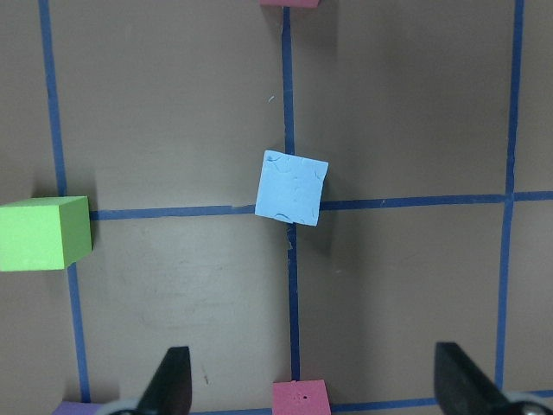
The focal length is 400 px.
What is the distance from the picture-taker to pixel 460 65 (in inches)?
16.07

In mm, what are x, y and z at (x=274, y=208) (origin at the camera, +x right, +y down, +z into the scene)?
(-9, 2, 379)

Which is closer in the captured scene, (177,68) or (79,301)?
(177,68)

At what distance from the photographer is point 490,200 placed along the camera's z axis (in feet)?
1.435

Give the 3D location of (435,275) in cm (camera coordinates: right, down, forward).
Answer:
(17.0, 7.7, 45.2)

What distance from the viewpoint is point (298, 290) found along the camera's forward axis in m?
0.450

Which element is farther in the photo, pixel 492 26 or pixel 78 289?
pixel 78 289

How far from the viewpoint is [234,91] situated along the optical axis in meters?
0.406

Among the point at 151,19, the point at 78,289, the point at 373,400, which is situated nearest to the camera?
the point at 151,19

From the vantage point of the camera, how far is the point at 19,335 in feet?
1.462

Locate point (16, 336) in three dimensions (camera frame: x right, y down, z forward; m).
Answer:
(-0.296, 0.145, 0.446)

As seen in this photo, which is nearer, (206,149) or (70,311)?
(206,149)

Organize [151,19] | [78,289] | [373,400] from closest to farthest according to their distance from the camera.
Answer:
[151,19]
[78,289]
[373,400]

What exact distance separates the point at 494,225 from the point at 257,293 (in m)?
0.271

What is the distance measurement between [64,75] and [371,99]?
1.006 ft

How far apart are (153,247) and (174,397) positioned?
339 mm

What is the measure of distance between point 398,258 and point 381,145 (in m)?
0.125

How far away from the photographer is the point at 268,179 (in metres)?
0.374

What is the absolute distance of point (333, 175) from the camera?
0.427 metres

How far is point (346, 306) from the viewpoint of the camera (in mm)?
455

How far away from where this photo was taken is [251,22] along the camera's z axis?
0.393 m

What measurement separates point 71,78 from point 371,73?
29.8 cm

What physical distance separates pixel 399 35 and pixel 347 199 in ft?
0.562
